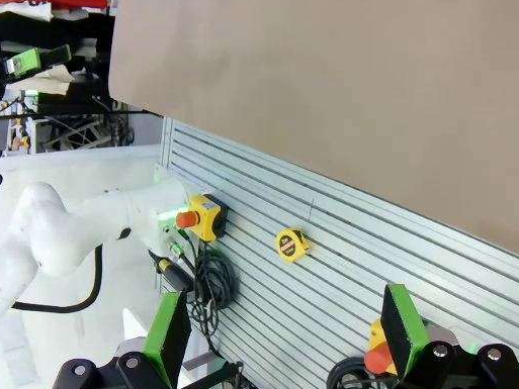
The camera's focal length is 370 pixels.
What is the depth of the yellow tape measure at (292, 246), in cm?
65.9
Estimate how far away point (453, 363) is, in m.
0.092
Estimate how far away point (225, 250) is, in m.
0.825
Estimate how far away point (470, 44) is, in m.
0.297
